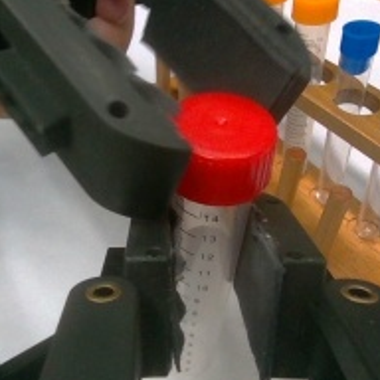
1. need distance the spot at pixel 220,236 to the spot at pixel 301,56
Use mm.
39 mm
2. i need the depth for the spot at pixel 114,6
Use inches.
5.4 in
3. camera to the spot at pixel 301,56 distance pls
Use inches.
3.3 in
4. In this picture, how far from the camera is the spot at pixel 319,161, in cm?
31.1 cm
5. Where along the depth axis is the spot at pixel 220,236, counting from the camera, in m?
0.076 m
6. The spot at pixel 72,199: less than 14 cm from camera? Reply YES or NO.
NO
